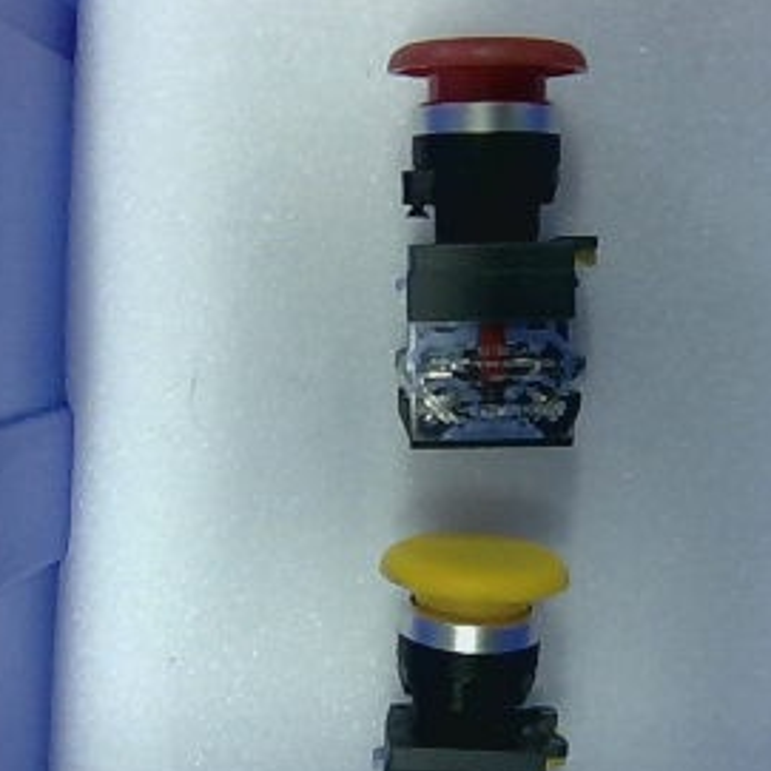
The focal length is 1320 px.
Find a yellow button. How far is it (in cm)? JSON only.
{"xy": [476, 581], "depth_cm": 25.6}
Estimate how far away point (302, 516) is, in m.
0.287
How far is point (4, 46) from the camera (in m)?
0.235
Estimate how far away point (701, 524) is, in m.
0.288
